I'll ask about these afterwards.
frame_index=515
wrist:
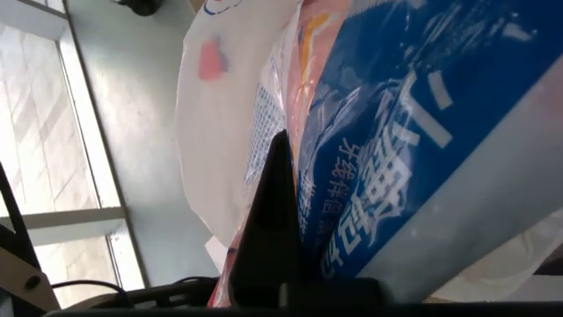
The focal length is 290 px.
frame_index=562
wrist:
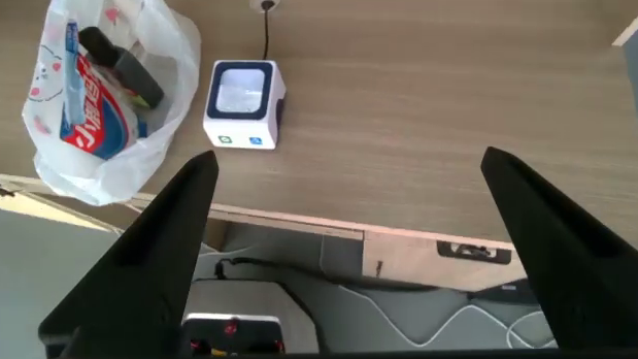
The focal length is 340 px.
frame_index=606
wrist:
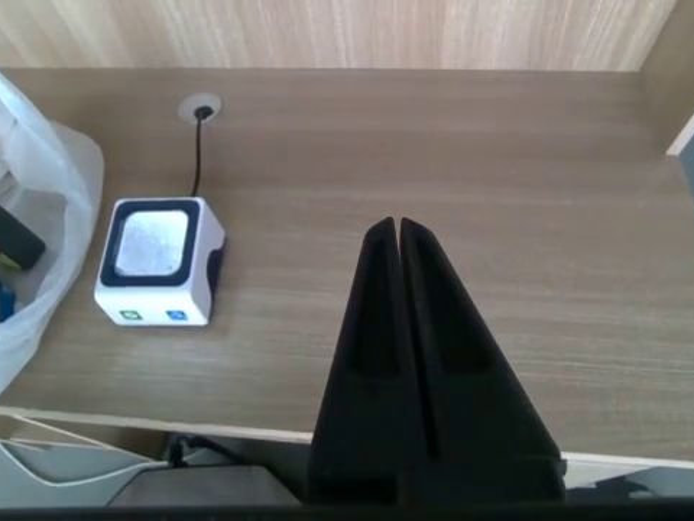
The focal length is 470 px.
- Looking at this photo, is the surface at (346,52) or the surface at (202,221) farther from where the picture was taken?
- I'd go with the surface at (346,52).
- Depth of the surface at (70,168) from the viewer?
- It's about 0.50 meters away.
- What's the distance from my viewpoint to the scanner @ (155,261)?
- 0.43 meters from the camera.
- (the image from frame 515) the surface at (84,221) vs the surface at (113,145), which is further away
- The surface at (113,145) is further away.
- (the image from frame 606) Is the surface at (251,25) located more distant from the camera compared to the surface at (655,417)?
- Yes.
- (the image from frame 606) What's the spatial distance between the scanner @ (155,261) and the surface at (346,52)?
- approx 0.35 meters
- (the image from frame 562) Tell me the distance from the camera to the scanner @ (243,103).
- Close to 0.44 meters.
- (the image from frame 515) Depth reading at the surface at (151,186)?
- Roughly 1.56 meters from the viewpoint.
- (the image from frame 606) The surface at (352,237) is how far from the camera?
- I'd say 0.49 meters.
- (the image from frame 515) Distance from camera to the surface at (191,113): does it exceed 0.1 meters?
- Yes.
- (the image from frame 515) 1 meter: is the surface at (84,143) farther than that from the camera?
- Yes.
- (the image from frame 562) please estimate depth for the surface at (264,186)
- The camera is 0.45 meters from the surface at (264,186).
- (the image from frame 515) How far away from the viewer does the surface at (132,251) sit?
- Roughly 1.62 meters from the viewpoint.
